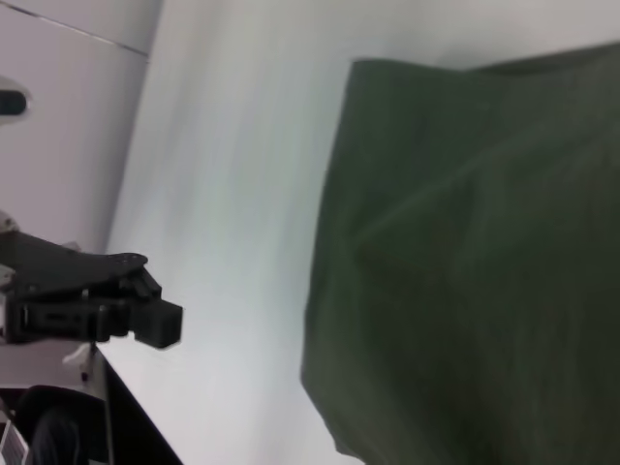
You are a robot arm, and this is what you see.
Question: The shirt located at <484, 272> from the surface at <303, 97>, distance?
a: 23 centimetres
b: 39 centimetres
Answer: a: 23 centimetres

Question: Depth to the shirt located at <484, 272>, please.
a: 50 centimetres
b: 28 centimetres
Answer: b: 28 centimetres

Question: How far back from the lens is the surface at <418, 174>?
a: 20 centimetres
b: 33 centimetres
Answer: b: 33 centimetres

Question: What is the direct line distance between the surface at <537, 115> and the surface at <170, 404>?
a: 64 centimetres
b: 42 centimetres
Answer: b: 42 centimetres

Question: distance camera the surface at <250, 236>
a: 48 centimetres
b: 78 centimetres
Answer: a: 48 centimetres

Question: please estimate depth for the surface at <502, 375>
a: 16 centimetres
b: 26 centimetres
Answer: b: 26 centimetres

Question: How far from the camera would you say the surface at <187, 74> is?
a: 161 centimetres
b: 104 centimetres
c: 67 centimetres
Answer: c: 67 centimetres

